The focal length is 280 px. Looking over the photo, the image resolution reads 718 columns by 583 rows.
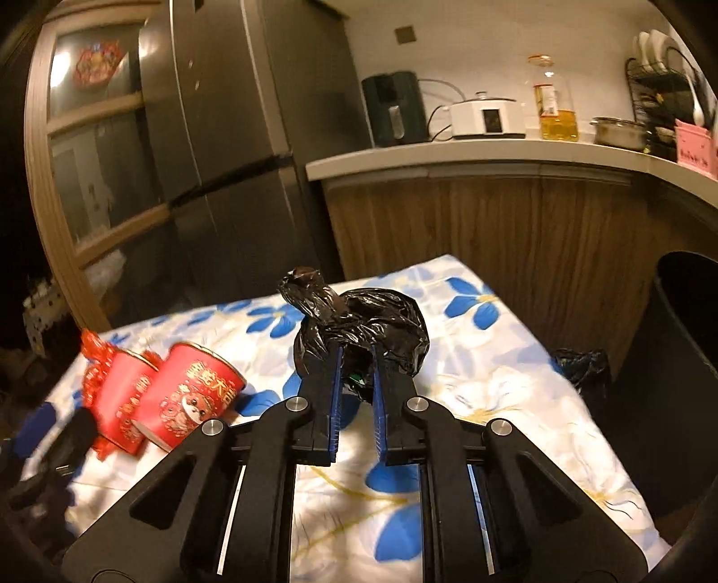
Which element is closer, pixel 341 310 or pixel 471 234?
pixel 341 310

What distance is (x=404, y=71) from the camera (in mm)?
776

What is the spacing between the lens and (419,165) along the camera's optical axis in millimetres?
635

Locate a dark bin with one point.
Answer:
(673,372)

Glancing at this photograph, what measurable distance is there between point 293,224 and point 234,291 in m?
0.47

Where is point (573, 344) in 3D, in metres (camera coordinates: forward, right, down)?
(0.675, 0.721, 0.197)

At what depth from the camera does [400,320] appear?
14.3cm

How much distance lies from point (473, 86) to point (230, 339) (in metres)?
1.22

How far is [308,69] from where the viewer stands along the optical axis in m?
0.70

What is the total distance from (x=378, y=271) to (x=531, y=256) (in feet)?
1.52

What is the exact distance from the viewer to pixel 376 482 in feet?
0.41

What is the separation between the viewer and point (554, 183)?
0.50 metres

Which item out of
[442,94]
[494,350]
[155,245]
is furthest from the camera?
[155,245]

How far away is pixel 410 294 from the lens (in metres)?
0.33

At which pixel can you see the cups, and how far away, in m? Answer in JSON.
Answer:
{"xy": [188, 395], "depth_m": 0.156}

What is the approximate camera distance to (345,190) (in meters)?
0.76

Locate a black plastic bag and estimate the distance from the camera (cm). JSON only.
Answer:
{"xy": [363, 323], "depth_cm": 14.1}

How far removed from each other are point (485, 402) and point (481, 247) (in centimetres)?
58.7

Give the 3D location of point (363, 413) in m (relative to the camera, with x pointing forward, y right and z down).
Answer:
(0.178, 0.005, 0.091)
